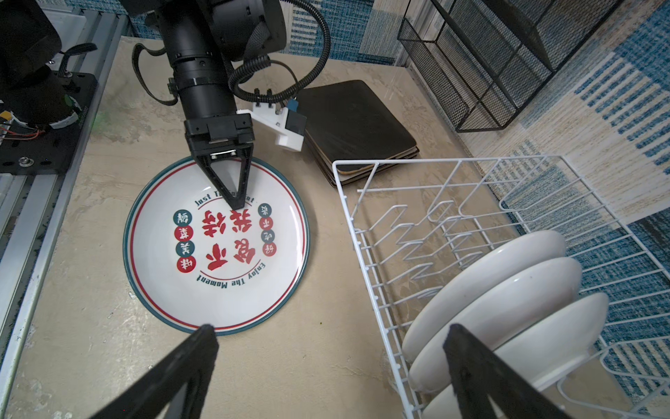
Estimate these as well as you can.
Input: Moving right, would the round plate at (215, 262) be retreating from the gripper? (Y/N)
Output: N
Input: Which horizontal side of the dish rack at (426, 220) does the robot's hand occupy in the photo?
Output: left
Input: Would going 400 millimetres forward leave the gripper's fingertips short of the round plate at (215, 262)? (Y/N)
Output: N
